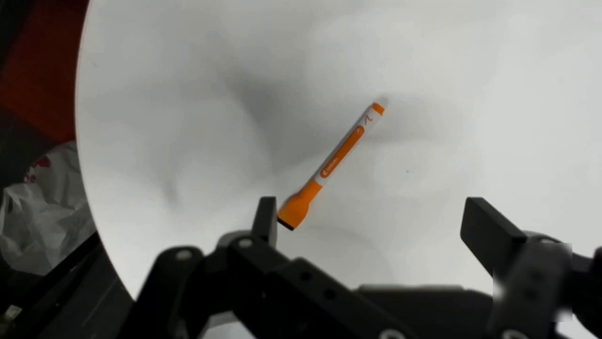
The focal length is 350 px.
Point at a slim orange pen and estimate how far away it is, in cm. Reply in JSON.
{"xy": [293, 210], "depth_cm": 26.6}
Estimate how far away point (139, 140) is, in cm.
26.3
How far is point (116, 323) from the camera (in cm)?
124.7
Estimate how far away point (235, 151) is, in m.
0.265
